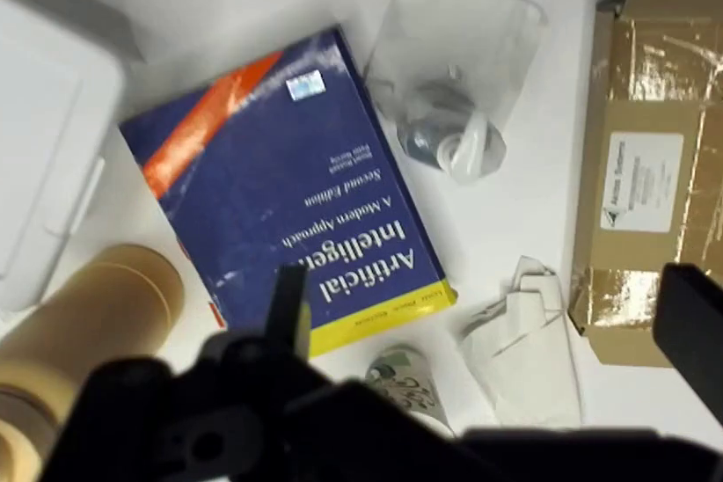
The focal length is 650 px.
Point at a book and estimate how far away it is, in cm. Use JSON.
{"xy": [285, 158], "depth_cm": 49.4}
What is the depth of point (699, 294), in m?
0.14
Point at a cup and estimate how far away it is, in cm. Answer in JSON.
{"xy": [404, 379], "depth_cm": 53.2}
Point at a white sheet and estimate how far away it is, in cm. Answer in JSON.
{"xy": [529, 363], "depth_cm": 59.2}
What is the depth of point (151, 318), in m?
0.50
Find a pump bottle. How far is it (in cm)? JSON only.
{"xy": [428, 134], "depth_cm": 47.2}
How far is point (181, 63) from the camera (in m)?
0.52
